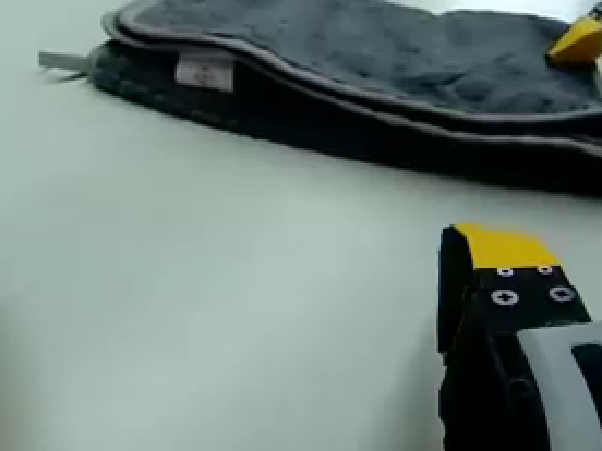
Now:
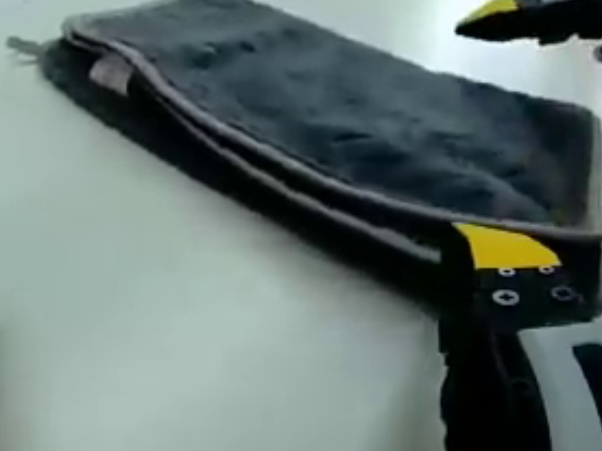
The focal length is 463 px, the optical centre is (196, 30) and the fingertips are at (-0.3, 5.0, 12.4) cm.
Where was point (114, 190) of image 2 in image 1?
[143, 169]
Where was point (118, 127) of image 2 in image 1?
[148, 102]
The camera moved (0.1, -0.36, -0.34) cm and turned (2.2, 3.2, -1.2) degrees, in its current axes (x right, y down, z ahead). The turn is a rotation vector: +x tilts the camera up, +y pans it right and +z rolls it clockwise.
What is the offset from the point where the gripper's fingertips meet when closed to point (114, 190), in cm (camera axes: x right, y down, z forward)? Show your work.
In image 1: (143, 169)
Lens distortion: small
Without the rotation = (143, 169) rotated by (-2.2, -3.2, 1.2) degrees = (113, 188)
Shift in y = 188 - 190 = -2 px, too small to triangulate
Estimated depth ≈ 19.9 cm
Right of the camera ≈ -3.7 cm
Down from the camera ≈ 7.3 cm
From the fingertips = (right, down, depth) - fingertips = (-3.7, 7.3, 19.9) - (-0.3, 5.0, 12.4) = (-3.4, 2.3, 7.5) cm
Between the fingers? no
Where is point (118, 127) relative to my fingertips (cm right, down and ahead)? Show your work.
In image 1: (148, 102)
Lens distortion: small
Without the rotation = (148, 102) rotated by (-2.2, -3.2, 1.2) degrees = (120, 120)
Shift in y = 120 - 127 = -7 px, too small to triangulate
Estimated depth ≈ 24.5 cm
Right of the camera = (x - centre x) × depth / focal length = (118 - 196) × 24.5 / 463 = -4.1 cm
Down from the camera = (y - centre y) × depth / focal length = (127 - 30) × 24.5 / 463 = 5.1 cm
From the fingertips = (right, down, depth) - fingertips = (-4.1, 5.1, 24.5) - (-0.3, 5.0, 12.4) = (-3.8, 0.1, 12.1) cm
Between the fingers? no
